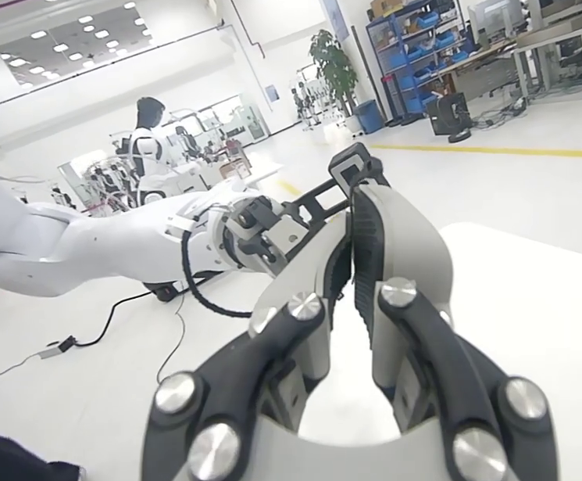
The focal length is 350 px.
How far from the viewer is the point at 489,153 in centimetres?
263.4

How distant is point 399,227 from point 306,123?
6.657 metres

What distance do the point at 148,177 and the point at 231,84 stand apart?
458.0cm

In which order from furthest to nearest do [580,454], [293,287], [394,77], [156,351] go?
1. [394,77]
2. [156,351]
3. [580,454]
4. [293,287]

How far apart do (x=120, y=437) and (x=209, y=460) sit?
2139 mm

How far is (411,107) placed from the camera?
179.65 inches

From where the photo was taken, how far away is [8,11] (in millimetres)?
6090

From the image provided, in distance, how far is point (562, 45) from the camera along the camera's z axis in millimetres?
3026

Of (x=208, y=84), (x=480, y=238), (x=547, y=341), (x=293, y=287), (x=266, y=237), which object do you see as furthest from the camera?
(x=208, y=84)

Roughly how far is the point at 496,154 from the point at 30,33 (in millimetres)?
7444

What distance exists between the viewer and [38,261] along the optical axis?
1.585ft

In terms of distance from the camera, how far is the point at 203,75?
21.560 feet

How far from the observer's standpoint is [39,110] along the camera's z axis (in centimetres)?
652.1

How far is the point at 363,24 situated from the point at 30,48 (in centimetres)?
559.2

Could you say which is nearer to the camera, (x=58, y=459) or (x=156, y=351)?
(x=58, y=459)

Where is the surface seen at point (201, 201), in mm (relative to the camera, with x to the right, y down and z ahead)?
(-94, -46, 407)

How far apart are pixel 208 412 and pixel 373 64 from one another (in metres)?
5.164

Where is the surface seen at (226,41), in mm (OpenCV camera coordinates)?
(-1170, -3735, 6475)

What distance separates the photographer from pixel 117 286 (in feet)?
12.901

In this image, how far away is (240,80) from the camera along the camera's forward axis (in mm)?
6629

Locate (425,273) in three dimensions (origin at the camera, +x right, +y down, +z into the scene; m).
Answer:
(0.037, 0.009, 0.092)

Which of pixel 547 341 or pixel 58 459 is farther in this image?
pixel 58 459

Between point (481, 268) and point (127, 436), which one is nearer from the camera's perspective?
point (481, 268)
